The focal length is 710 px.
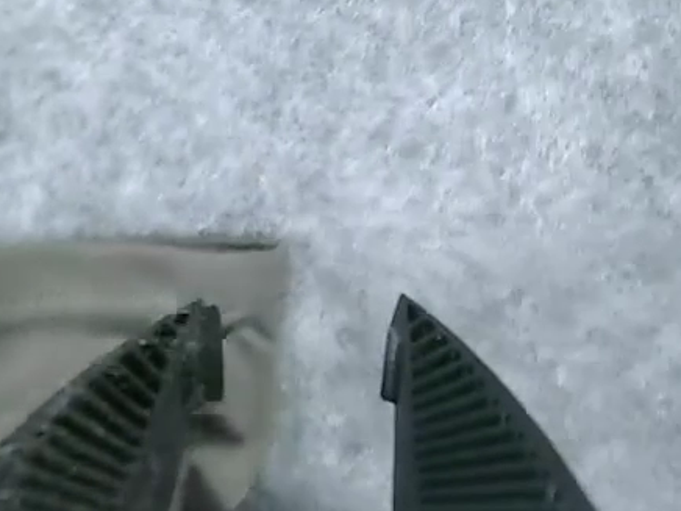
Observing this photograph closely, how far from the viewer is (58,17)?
14.8 centimetres

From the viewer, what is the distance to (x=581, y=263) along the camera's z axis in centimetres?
18.2

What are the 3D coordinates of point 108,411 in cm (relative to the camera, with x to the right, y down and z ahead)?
(-3.3, 2.2, 9.9)

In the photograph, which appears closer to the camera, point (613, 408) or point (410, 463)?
point (410, 463)

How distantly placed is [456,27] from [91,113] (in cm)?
8.4

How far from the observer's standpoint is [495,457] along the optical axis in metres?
0.10

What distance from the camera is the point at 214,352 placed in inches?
4.95

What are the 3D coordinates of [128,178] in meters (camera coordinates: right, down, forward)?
(-0.048, -0.017, 0.157)

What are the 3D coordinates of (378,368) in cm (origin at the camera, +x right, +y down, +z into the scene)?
(0.9, 2.8, 18.0)

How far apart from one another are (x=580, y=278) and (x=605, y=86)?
0.153 feet

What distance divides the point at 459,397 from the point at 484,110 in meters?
0.08

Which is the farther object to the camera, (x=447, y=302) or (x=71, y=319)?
(x=447, y=302)

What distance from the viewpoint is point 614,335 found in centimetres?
18.9

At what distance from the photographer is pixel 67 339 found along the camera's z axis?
0.498 ft

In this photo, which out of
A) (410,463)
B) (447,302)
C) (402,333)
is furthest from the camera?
(447,302)

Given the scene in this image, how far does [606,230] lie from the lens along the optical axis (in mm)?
181

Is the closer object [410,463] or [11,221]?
[410,463]

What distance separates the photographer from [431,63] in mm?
163

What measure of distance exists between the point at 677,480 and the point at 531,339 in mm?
60

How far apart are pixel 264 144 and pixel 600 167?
81 millimetres

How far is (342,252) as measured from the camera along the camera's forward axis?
171mm

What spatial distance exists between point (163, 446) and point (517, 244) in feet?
0.35

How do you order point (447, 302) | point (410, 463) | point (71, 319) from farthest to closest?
1. point (447, 302)
2. point (71, 319)
3. point (410, 463)
